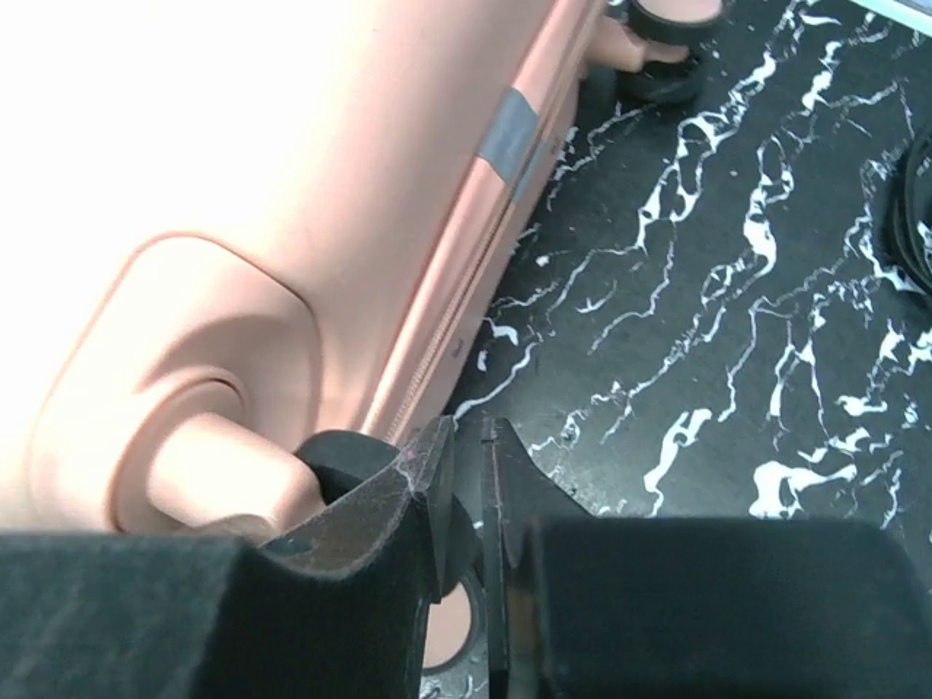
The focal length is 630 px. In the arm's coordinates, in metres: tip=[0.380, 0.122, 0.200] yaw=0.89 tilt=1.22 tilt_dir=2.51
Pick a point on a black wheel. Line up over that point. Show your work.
Black wheel: at (664, 83)
Where the gripper would land: (521, 512)
Error right in the picture ≈ 0.090 m
Error up in the picture ≈ 0.238 m
Picture right, in the arm's axes = (cos(yaw), sin(yaw)) = (cos(0.89), sin(0.89)) = (0.629, 0.777)
Picture up, in the arm's axes = (-sin(yaw), cos(yaw)) = (-0.777, 0.629)
Move = error right * picture right + error up * picture up = 0.090 * (0.629, 0.777) + 0.238 * (-0.777, 0.629) = (-0.128, 0.220) m
Target = tip + move = (0.380, 0.122) + (-0.128, 0.220) = (0.252, 0.342) m
Length of the move = sqrt((-0.128)^2 + 0.220^2) = 0.255 m
Lined up before moving (within 0.02 m)? 0.255 >= 0.02, so no
